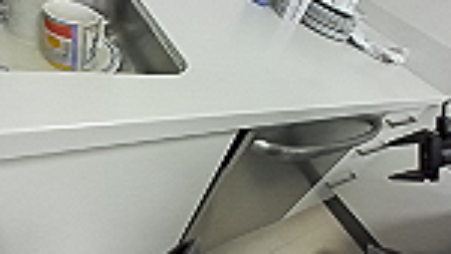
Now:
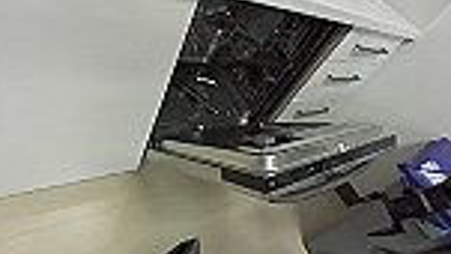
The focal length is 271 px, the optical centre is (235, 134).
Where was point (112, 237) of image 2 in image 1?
out of view
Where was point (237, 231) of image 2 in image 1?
out of view
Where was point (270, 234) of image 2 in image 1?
out of view
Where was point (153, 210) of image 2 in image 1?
out of view
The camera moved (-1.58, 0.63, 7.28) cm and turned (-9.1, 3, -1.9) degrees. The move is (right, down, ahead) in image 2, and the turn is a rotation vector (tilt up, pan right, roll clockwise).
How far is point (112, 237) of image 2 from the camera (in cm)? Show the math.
Match in image 1: out of view, so can't triangulate
Depth by eye ≈ 100.3 cm
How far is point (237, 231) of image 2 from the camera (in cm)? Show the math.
Match in image 1: out of view, so can't triangulate
Depth by eye ≈ 125.6 cm
